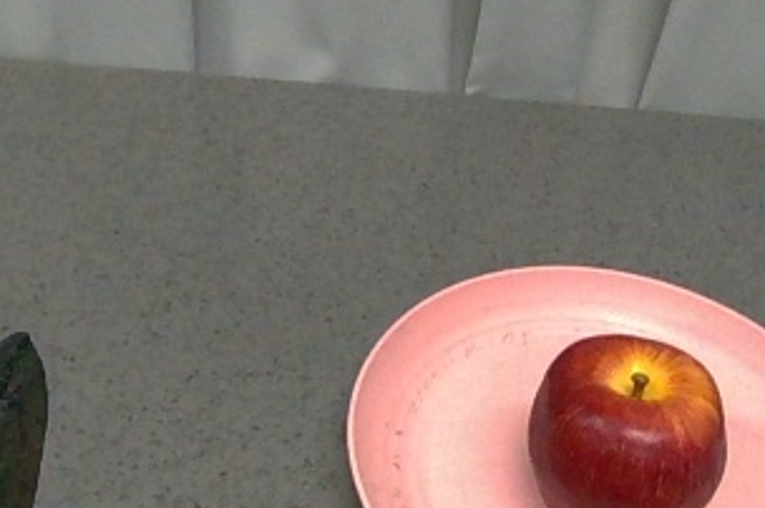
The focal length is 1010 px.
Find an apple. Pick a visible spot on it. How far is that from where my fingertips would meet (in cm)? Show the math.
Where the fingertips would meet: at (462, 365), depth ~ 10.2 cm
Apple: at (627, 421), depth ~ 37.6 cm
Ahead = object depth - fingertip depth = 37.6 - 10.2 = 27.4 cm
Right of the fingertips ~ 9.0 cm
Down from the fingertips ~ 7.1 cm
Distance = sqrt(ahead**2 + right**2 + down**2) = sqrt(27.4**2 + 9.0**2 + 7.1**2) = 29.7 cm
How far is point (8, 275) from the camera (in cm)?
54.7
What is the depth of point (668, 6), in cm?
68.7
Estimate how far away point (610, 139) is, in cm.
70.7
